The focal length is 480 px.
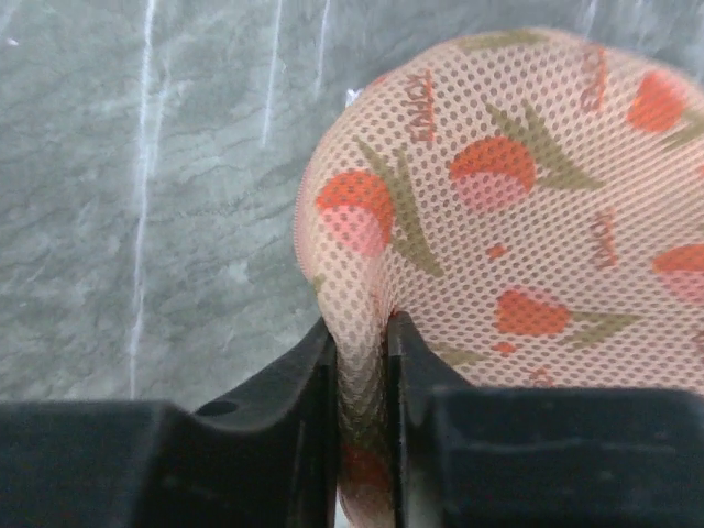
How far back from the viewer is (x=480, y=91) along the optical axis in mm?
139

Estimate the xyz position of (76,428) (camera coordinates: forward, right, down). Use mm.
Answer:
(34, -19, 11)

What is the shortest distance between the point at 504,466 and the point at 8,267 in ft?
0.656

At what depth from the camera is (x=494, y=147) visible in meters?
0.144

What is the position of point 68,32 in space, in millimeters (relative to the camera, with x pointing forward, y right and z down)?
(175, -100, -82)

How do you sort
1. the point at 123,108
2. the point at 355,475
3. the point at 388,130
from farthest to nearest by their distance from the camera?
the point at 123,108, the point at 388,130, the point at 355,475

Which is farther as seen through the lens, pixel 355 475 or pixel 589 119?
pixel 589 119

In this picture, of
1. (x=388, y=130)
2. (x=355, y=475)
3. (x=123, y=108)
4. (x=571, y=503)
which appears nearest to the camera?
(x=571, y=503)

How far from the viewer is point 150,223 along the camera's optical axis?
0.178 m

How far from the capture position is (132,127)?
0.176 meters

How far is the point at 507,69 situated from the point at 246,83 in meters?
0.092

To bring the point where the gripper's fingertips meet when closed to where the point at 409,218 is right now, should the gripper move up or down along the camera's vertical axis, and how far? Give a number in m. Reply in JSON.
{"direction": "up", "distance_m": 0.032}

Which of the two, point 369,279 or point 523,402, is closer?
point 523,402

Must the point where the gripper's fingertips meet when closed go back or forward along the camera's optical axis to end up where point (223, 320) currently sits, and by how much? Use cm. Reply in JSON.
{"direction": "forward", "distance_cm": 3.1}

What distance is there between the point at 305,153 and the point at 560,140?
3.48 inches

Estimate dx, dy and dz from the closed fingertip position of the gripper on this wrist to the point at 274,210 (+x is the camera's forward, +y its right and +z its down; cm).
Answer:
(2.9, -3.4, -3.8)

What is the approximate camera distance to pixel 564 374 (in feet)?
0.496

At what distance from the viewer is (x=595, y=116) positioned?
145 mm

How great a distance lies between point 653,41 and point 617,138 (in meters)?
0.060

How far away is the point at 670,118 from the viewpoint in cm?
14.8

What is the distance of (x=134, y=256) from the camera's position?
179 millimetres

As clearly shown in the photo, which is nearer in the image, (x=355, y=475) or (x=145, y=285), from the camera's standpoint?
(x=355, y=475)

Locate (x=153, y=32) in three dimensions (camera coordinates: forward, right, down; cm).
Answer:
(17.5, -7.1, -8.3)

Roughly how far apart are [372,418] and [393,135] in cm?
7.8

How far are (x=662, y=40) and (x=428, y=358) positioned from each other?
166 mm

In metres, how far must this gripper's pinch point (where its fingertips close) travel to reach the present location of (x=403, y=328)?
0.028

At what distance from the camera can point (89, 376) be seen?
18.1 centimetres
